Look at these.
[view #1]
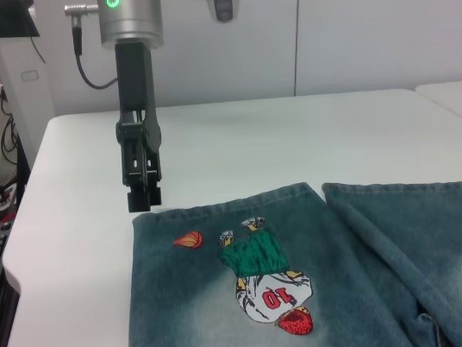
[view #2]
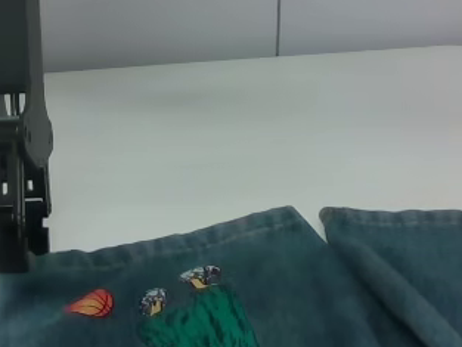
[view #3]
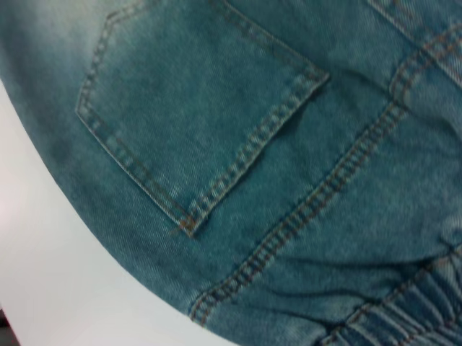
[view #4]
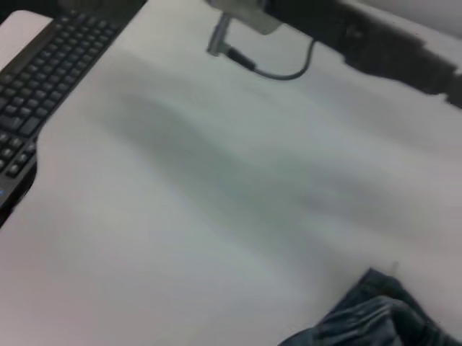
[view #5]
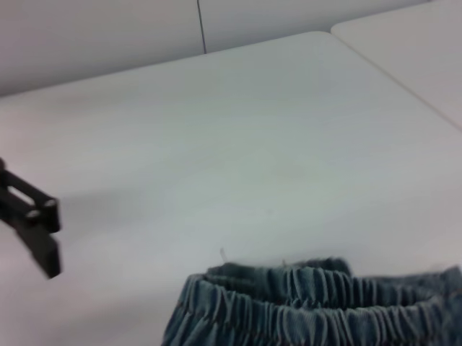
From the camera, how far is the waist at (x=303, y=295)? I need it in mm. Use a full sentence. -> The camera is separated from the waist at (x=303, y=295) by 307 mm.
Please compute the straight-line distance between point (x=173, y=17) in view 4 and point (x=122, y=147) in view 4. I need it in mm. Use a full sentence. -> The straight-line distance between point (x=173, y=17) in view 4 and point (x=122, y=147) in view 4 is 194 mm.
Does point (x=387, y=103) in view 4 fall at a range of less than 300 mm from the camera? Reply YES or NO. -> NO
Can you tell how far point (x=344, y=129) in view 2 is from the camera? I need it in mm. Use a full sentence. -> Point (x=344, y=129) in view 2 sits 689 mm from the camera.
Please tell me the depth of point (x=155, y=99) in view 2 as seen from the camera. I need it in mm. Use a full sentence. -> Looking through the camera, point (x=155, y=99) in view 2 is about 747 mm away.
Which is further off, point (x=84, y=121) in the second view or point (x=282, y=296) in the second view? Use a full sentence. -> Of point (x=84, y=121) in the second view and point (x=282, y=296) in the second view, the more remote from the camera is point (x=84, y=121) in the second view.
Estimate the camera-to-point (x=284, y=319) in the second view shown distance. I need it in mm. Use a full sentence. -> The estimated depth of point (x=284, y=319) in the second view shown from the camera is 455 mm.
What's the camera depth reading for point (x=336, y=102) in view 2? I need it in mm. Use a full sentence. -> Point (x=336, y=102) in view 2 is at a depth of 742 mm.
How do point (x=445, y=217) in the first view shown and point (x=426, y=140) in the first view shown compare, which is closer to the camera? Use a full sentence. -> In the comparison between point (x=445, y=217) in the first view shown and point (x=426, y=140) in the first view shown, the closer to the camera is point (x=445, y=217) in the first view shown.
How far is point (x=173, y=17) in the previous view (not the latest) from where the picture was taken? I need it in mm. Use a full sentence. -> Point (x=173, y=17) in the previous view (not the latest) is at a depth of 487 mm.
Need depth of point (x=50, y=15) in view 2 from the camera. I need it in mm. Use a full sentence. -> Point (x=50, y=15) in view 2 has a depth from the camera of 796 mm.
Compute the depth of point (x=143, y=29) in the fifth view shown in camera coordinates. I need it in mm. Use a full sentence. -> Point (x=143, y=29) in the fifth view shown has a depth from the camera of 610 mm.
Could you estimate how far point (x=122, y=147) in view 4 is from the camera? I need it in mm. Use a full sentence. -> The distance between the lens and point (x=122, y=147) in view 4 is 369 mm.
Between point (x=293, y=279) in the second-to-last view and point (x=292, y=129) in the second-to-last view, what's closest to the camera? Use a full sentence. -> The nearer to the camera, of point (x=293, y=279) in the second-to-last view and point (x=292, y=129) in the second-to-last view, is point (x=293, y=279) in the second-to-last view.
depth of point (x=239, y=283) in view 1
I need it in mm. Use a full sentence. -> Point (x=239, y=283) in view 1 lies at roughly 416 mm from the camera.
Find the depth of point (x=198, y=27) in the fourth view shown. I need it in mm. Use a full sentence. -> The z-distance from the camera to point (x=198, y=27) in the fourth view shown is 486 mm.
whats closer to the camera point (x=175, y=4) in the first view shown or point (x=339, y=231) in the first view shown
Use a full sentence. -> For point (x=175, y=4) in the first view shown versus point (x=339, y=231) in the first view shown, closer to the camera is point (x=339, y=231) in the first view shown.
